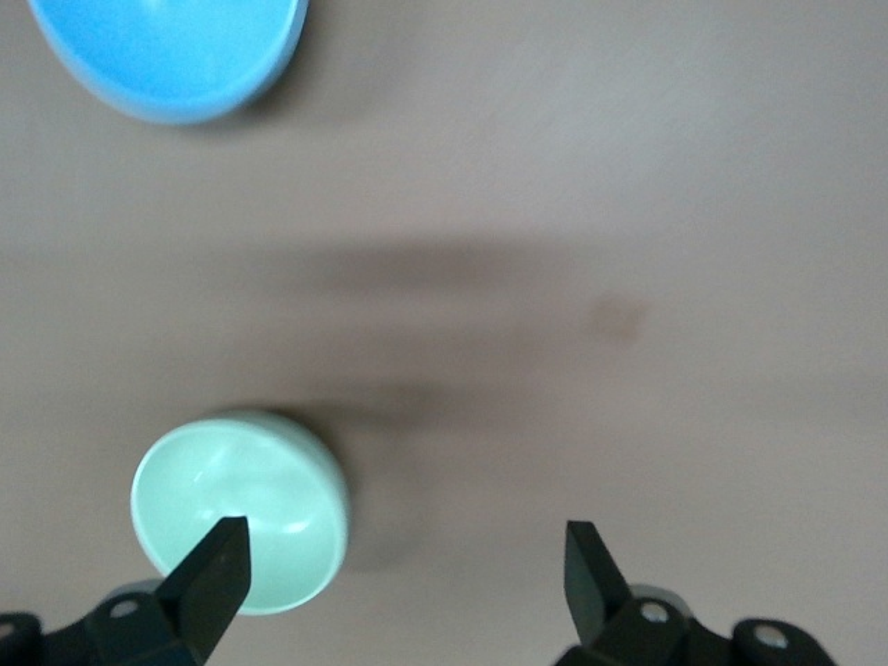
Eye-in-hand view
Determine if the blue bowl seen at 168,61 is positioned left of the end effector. Yes.
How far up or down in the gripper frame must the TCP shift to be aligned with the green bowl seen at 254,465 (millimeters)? It's 48 mm down.
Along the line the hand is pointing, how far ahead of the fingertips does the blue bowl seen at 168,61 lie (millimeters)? 137 mm ahead.
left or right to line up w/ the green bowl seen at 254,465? Pretty sure it's left.
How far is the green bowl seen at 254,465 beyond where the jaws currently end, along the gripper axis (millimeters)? 186 mm.
